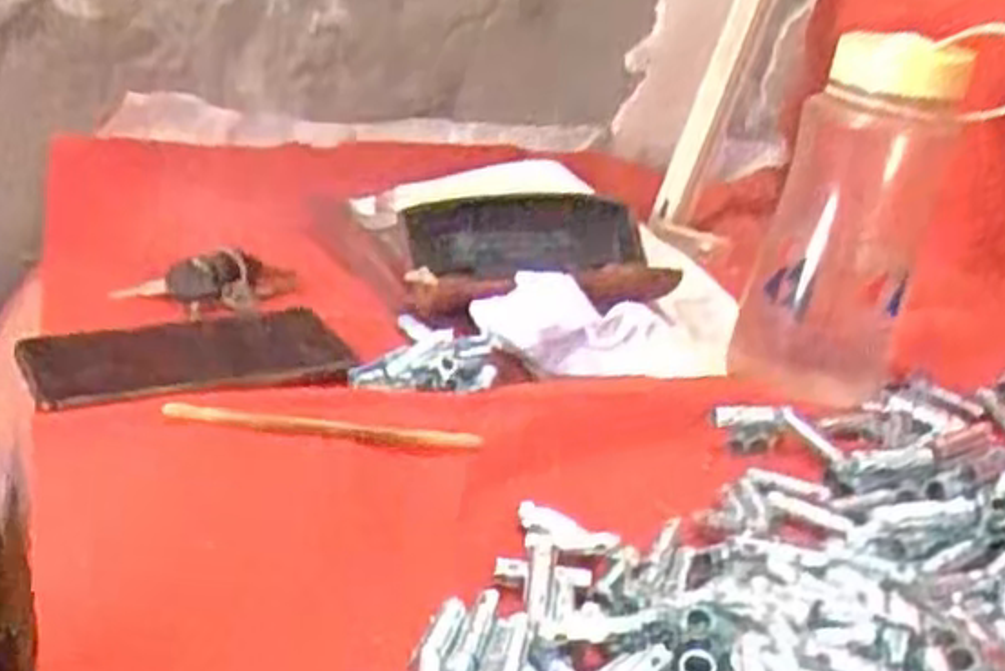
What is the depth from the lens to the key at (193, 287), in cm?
66.3
